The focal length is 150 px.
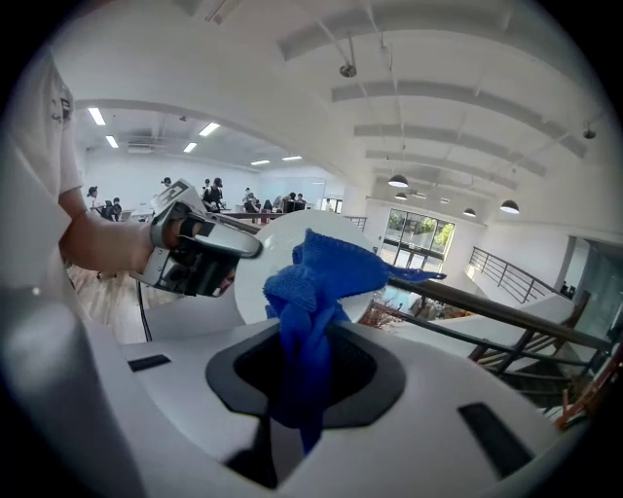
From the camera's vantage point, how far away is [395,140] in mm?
3341

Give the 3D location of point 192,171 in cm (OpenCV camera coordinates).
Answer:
(-466.7, -298.2, 448.0)

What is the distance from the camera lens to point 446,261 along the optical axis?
5.522 metres

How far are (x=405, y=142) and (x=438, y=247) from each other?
5.246 m

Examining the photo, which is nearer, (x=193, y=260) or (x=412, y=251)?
(x=193, y=260)

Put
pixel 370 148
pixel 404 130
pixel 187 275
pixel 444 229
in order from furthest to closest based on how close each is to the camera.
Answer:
1. pixel 444 229
2. pixel 370 148
3. pixel 404 130
4. pixel 187 275

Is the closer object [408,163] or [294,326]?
[294,326]

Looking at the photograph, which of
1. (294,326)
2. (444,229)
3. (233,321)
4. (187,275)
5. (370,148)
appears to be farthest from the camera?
(444,229)

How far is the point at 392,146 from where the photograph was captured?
3723 millimetres

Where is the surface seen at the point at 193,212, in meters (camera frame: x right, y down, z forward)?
(-0.159, -0.047, 0.165)

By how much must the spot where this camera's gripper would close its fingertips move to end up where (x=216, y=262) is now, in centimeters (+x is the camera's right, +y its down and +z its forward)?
(-12.3, -3.3, 7.5)

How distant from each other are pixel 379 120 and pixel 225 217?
408.5 cm

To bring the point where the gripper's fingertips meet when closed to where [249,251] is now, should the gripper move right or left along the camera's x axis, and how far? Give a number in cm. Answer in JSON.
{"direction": "left", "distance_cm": 6.5}

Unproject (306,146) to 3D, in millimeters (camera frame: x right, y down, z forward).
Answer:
(-94, -1928, 2487)

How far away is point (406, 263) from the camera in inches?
267.24

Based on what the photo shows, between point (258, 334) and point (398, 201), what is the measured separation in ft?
25.046

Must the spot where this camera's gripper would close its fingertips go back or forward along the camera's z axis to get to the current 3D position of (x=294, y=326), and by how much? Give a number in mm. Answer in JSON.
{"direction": "back", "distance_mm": 26}

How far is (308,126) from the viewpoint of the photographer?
2.349 meters

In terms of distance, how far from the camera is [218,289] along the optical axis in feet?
0.609

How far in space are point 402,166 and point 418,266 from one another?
4.824 m

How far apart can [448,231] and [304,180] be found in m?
6.983

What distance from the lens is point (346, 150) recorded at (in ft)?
12.420

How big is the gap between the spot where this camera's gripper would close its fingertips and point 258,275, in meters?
0.091

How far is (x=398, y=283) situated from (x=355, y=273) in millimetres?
713

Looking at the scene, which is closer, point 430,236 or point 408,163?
point 408,163

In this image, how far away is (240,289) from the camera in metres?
0.176

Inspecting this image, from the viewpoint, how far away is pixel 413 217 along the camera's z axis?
615.9cm
